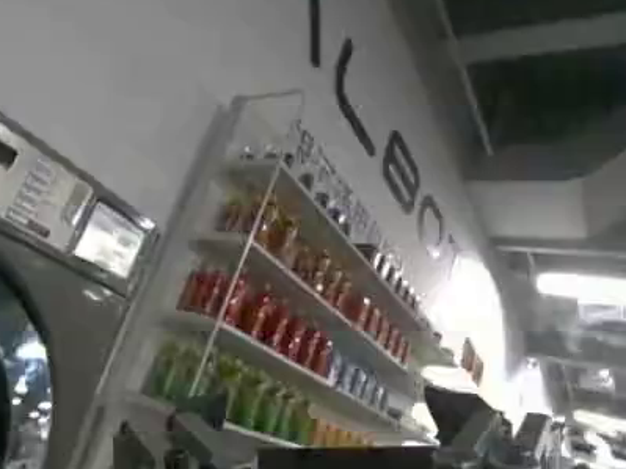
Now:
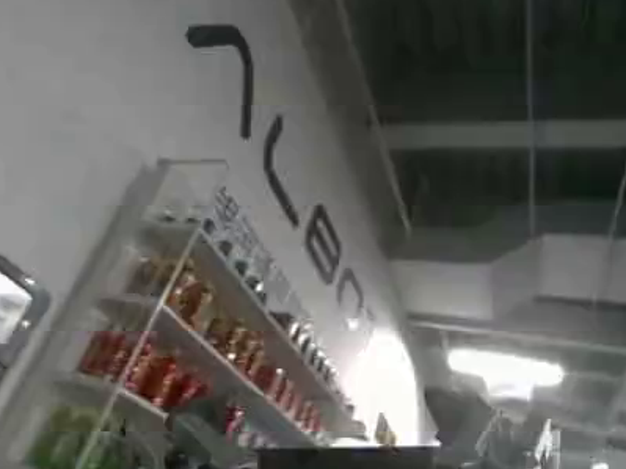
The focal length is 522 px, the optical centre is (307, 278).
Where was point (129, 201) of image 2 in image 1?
[209, 142]
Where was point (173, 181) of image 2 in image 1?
[250, 117]
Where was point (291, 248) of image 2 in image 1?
[368, 178]
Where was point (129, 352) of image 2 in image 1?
[224, 288]
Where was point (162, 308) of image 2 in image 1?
[251, 244]
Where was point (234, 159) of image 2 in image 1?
[309, 88]
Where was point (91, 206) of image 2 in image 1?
[175, 150]
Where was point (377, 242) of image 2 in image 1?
[455, 165]
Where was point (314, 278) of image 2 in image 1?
[394, 207]
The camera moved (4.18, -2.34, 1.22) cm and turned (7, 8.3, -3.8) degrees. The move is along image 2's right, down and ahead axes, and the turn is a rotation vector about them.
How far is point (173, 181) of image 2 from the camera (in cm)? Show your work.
Same point in image 1: (250, 117)
Lens distortion: small
Without the rotation = (250, 117) rotated by (-7, -8.3, 3.8) degrees = (183, 176)
Parallax in x = 183 - 173 = 10 px
Pixels from centre = 183 - 307 = -124 px
Depth = (focal length × move right - pixels from centre × move ahead) / parallax = (522 × 4.18 - (-124) × 1.22) / 10 = (2181.96 - (-151.28)) / 10 = 2333.24 / 10 = 233.3 cm
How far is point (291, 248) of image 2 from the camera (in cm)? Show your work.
Same point in image 1: (368, 178)
Lens distortion: small
Without the rotation = (368, 178) rotated by (-7, -8.3, 3.8) degrees = (296, 245)
Parallax in x = 296 - 291 = 5 px, too small to triangulate
Depth ≈ 352.4 cm
